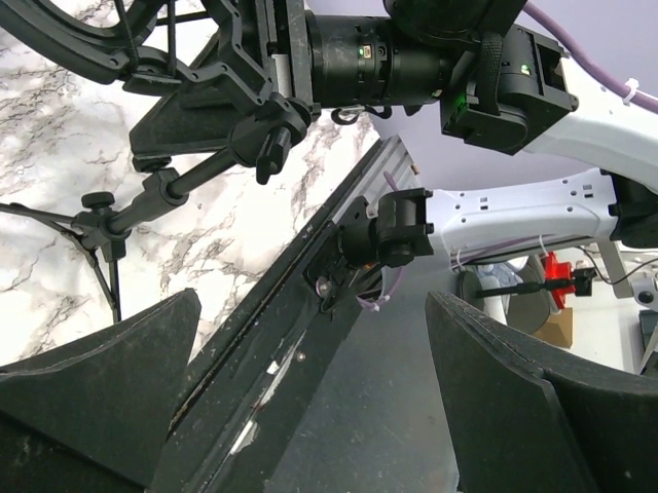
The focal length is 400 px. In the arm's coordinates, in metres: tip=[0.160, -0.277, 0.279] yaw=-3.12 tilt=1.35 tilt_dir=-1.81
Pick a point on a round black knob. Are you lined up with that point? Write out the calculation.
Round black knob: at (99, 199)
Spot straight below the gripper: (77, 354)
Offset right in the image ≈ -0.025 m (measured parallel to the ground, though from here the point appears right of the landing spot)
Offset up in the image ≈ 0.105 m
Image right, in the arm's axes = (cos(yaw), sin(yaw)) = (cos(-3.12), sin(-3.12)) = (-1.000, -0.022)
Image up, in the arm's axes = (-sin(yaw), cos(yaw)) = (0.022, -1.000)
Move = offset right * image right + offset up * image up = -0.025 * (-1.000, -0.022) + 0.105 * (0.022, -1.000) = (0.027, -0.104) m
Target = tip + move = (0.160, -0.277) + (0.027, -0.104) = (0.187, -0.381) m
Distance to move = sqrt(0.027^2 + (-0.104)^2) = 0.107 m
Lined up (within 0.02 m)? 0.107 >= 0.02, so no
